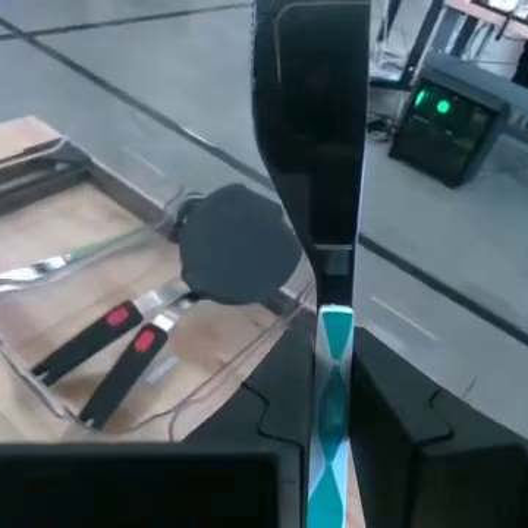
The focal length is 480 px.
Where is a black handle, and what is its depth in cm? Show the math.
Location: (123, 317)
Edge pixels: (38, 376), (136, 309)
Span in the image = √((136 − 38)² + (376 − 309)²) = 119 px
True span ≈ 9.9 cm
Distance = focal length × true span / span in the image = 480 × 9.9 / 119 = 39.9 cm
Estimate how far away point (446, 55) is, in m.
2.833
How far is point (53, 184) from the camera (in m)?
0.617
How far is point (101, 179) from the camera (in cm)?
64.0
